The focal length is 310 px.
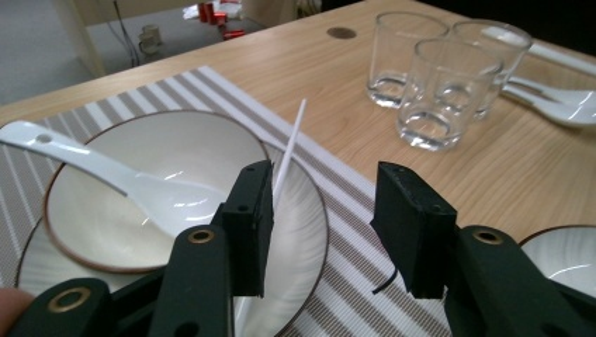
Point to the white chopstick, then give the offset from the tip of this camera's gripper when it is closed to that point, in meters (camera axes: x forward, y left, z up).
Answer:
(290, 150), offset (0.124, 0.015, 0.021)

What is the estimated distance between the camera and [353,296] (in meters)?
0.195

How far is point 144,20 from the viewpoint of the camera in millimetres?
2169

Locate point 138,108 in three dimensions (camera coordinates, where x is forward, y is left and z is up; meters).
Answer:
(0.328, 0.172, 0.064)

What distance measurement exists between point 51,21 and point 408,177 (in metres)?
2.816

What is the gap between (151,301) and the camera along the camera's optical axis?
0.220ft

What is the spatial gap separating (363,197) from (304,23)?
0.385 metres

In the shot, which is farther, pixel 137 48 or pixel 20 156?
pixel 137 48

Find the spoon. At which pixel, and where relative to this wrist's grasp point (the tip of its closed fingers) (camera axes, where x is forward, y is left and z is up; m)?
(106, 174), offset (0.058, 0.118, 0.004)

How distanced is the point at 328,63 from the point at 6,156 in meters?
0.362

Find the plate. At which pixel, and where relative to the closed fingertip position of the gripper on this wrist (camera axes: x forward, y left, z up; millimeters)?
(309, 232), offset (91, 1, -35)

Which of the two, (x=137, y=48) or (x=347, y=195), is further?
(x=137, y=48)

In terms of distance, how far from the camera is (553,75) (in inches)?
16.73

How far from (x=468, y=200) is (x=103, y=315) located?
0.889 ft

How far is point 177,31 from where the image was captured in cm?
209.1

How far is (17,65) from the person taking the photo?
5.473 feet

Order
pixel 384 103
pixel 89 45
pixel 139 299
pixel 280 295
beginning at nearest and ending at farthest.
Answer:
pixel 139 299 < pixel 280 295 < pixel 384 103 < pixel 89 45

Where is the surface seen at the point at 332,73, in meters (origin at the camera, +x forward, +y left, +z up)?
(0.399, -0.046, 0.124)

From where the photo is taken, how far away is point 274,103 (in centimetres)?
34.6

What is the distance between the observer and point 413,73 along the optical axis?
267 millimetres

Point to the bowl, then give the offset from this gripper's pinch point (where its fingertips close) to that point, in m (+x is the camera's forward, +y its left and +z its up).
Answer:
(183,150), offset (0.095, 0.088, 0.019)
